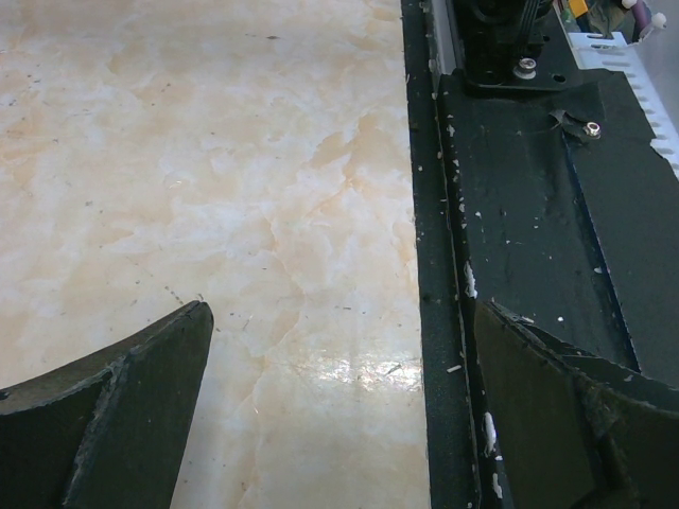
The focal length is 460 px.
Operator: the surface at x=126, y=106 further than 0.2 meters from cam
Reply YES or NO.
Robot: YES
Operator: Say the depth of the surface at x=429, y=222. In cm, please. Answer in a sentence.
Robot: Along the camera's viewing axis, the surface at x=429, y=222 is 23.2 centimeters out.
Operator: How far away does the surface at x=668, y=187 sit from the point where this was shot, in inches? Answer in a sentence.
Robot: The estimated depth of the surface at x=668, y=187 from the camera is 9.0 inches.
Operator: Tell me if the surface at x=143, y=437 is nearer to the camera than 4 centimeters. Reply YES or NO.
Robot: NO
